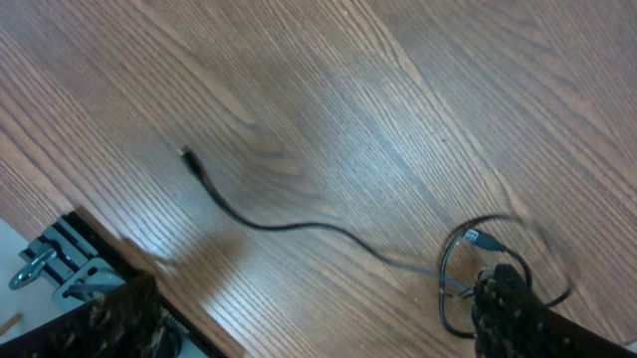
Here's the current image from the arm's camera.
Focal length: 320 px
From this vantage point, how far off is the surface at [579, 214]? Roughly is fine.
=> 36 centimeters.
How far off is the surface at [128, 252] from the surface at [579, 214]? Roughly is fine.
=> 50 centimeters.
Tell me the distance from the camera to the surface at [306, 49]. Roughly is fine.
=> 32 centimeters.
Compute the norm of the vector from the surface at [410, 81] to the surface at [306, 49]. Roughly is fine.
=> 11 centimeters.
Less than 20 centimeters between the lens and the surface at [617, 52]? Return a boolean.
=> False
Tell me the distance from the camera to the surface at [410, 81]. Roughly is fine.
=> 33 centimeters.
